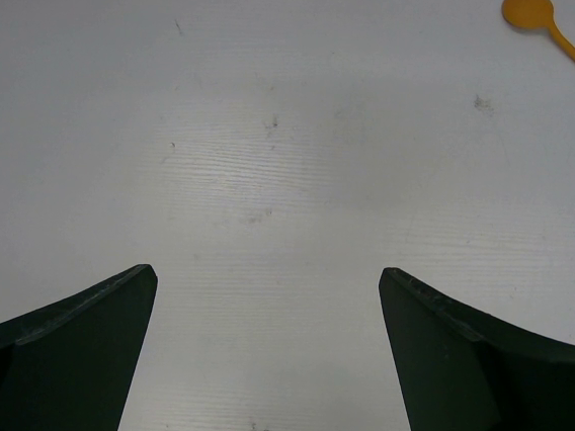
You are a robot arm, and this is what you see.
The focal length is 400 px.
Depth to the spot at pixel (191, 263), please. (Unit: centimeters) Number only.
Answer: 35
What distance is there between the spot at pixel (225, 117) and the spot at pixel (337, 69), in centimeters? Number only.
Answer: 11
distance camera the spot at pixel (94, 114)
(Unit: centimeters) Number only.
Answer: 37
